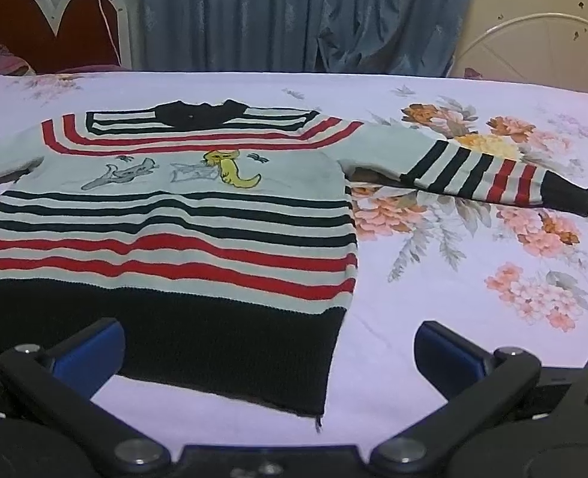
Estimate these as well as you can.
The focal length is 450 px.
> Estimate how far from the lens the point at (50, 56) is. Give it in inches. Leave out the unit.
72.8
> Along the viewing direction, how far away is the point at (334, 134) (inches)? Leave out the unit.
26.2
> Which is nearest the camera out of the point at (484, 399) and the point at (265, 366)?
point at (484, 399)
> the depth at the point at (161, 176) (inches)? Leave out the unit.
21.8
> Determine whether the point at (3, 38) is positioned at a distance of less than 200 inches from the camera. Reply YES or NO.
YES
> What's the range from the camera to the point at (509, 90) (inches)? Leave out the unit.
35.5
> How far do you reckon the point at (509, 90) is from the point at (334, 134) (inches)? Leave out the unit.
20.6
